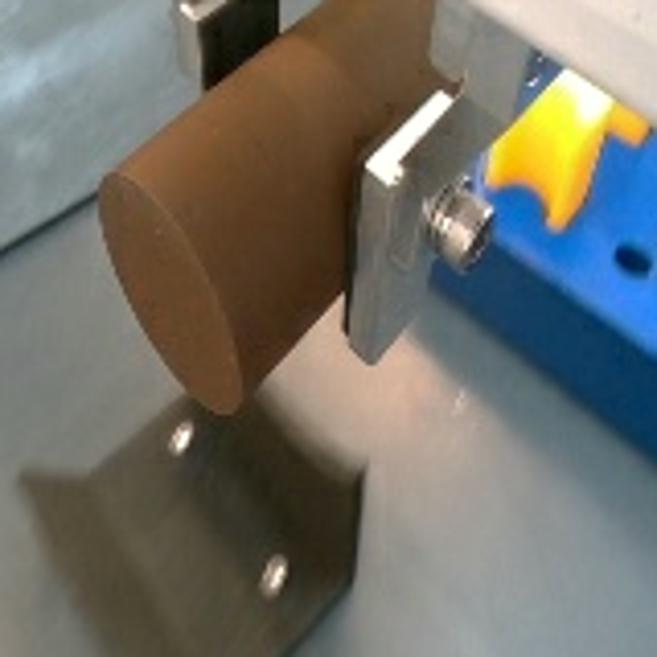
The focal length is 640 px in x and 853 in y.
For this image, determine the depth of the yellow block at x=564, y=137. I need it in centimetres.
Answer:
33.4
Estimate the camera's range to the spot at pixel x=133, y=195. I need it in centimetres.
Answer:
10.9
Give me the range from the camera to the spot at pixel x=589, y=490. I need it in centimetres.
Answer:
33.0
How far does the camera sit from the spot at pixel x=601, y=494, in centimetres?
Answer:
33.0
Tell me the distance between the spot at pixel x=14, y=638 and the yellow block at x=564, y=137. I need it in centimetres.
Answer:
32.3
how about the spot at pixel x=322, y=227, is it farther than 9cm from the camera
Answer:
yes
